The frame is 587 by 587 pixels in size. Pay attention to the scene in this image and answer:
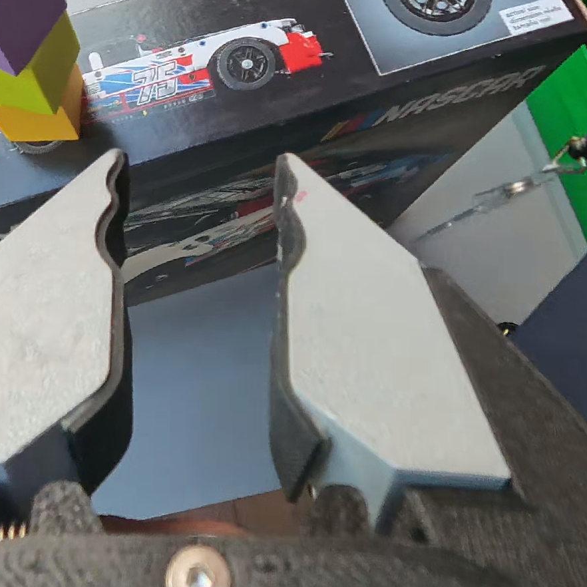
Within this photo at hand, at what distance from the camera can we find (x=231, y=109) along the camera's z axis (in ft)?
0.602

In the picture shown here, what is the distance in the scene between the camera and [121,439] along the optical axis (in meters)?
0.077

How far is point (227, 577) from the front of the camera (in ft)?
0.182

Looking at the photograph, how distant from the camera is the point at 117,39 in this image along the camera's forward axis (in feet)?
0.592

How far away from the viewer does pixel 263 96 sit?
0.186 metres

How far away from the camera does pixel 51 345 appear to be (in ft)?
0.247

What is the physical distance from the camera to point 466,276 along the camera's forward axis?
46.9cm

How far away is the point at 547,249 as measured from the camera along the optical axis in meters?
0.482
